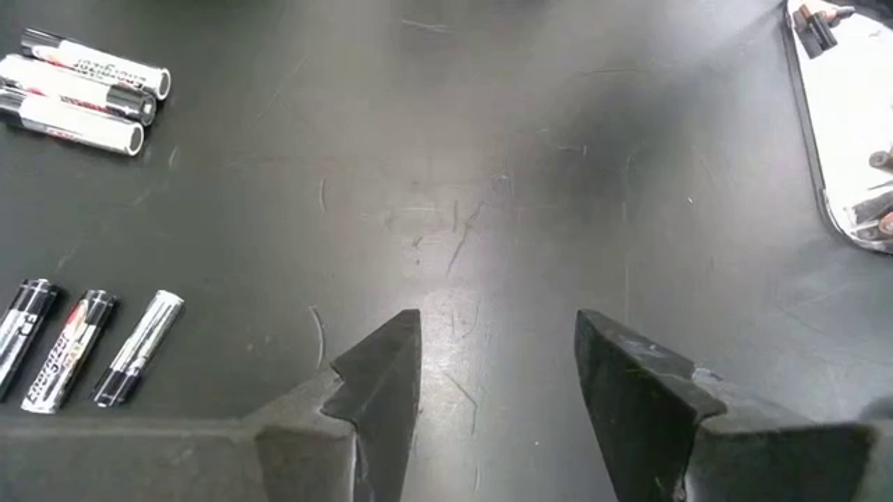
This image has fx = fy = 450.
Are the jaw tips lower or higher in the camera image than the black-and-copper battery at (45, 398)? Higher
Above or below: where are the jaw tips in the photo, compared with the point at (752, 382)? Above
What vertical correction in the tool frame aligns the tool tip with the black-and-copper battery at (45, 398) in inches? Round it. 2 inches down
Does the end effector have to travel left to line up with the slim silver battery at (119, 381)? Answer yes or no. Yes
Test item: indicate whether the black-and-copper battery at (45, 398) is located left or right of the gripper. Left
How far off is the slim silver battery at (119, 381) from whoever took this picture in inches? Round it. 6 inches
